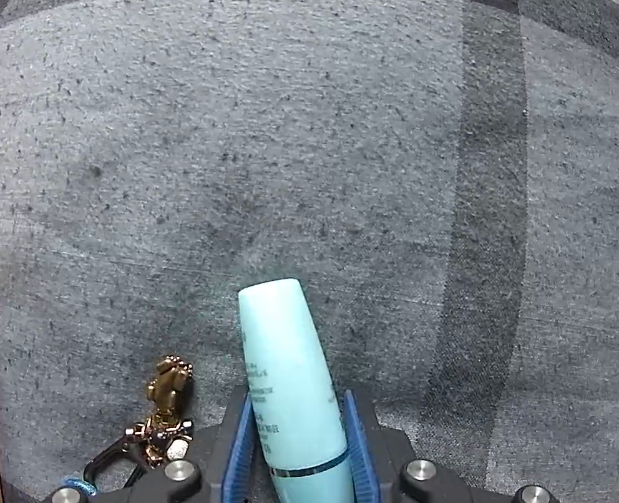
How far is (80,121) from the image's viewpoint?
0.134 meters

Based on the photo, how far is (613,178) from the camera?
12.0cm

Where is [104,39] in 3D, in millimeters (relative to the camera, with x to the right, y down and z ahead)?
(-93, -102, 140)

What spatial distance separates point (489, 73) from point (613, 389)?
0.132 meters

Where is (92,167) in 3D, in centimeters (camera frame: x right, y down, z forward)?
(-8.4, -3.5, 13.1)

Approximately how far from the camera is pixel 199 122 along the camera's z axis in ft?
0.429

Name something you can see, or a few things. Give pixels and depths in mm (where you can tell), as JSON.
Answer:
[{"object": "pale turquoise bottle", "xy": [299, 421], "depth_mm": 98}, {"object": "brass keyring charm", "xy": [168, 396]}]

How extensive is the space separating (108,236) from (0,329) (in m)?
0.071

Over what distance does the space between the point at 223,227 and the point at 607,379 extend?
0.155 m

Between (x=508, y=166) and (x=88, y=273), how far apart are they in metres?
0.158

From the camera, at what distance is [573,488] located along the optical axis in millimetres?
101

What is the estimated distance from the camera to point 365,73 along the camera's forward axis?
13.0cm

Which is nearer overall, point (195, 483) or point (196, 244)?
point (195, 483)

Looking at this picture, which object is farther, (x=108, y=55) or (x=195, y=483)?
(x=108, y=55)

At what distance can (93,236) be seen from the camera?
0.127m

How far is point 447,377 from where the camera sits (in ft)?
0.373

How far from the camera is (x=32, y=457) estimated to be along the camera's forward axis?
0.116 metres

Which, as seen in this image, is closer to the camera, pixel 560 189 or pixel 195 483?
pixel 195 483
